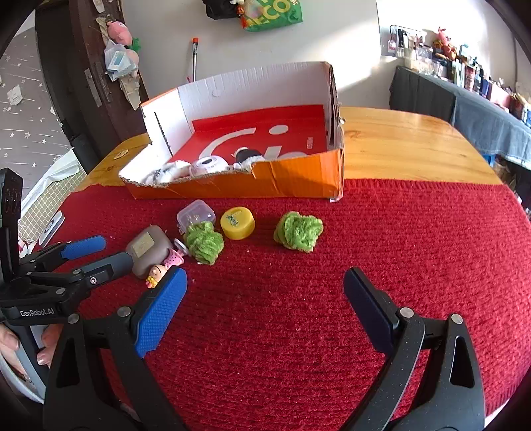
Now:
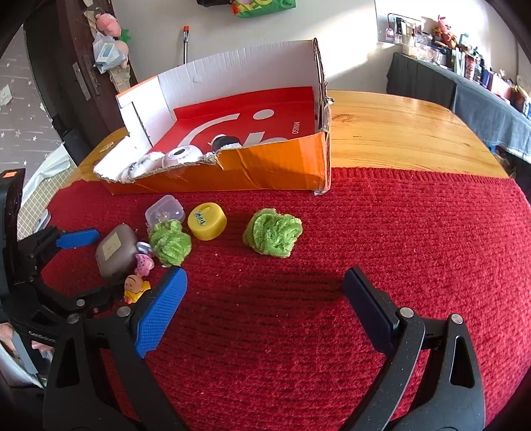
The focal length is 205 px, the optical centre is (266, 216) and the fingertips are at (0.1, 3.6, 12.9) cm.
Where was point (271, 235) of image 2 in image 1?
[299, 232]
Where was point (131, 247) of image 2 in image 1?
[165, 246]
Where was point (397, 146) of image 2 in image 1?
[399, 158]
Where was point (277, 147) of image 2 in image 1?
[302, 161]
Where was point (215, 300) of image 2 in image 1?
[249, 290]
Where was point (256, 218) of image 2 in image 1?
[286, 218]
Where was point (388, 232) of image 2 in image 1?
[392, 232]
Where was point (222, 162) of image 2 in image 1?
[255, 172]
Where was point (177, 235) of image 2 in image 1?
[211, 235]
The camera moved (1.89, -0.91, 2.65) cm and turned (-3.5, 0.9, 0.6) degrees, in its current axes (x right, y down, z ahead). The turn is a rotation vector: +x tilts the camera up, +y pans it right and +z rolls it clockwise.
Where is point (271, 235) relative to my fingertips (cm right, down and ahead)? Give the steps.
Match in image 1: (299, 232)
Lens distortion: small
Corrected for the turn = (299, 232) rotated by (3.5, -0.9, -0.6) degrees = (296, 219)
Shift in x = 296 - 271 = 25 px
Pixels from centre = 296 - 266 = 30 px
Depth = (focal length * move right - pixels from centre * move ahead) / shift = (205 * 1.89 - 30 * 2.65) / 25 = (387.45 - 79.5) / 25 = 307.95 / 25 = 12.3 cm
Right of the camera = (x - centre x) * depth / focal length = (271 - 266) * 12.3 / 205 = 0.3 cm
Down from the camera = (y - centre y) * depth / focal length = (235 - 216) * 12.3 / 205 = 1.1 cm
From the fingertips = (right, down, depth) - fingertips = (0.3, 1.1, 12.3) - (0.1, 3.6, 12.9) = (0.2, -2.5, -0.6) cm
If I closed now, would that point be between the fingertips? no
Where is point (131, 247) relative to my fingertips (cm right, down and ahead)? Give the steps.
Match in image 1: (165, 246)
Lens distortion: too large to triangulate
Depth by eye ~ 14.6 cm
Right of the camera ~ -11.5 cm
Down from the camera ~ 2.7 cm
From the fingertips = (right, down, depth) - fingertips = (-11.5, 2.7, 14.6) - (0.1, 3.6, 12.9) = (-11.6, -0.9, 1.7) cm
If I closed now, would that point be between the fingertips? no
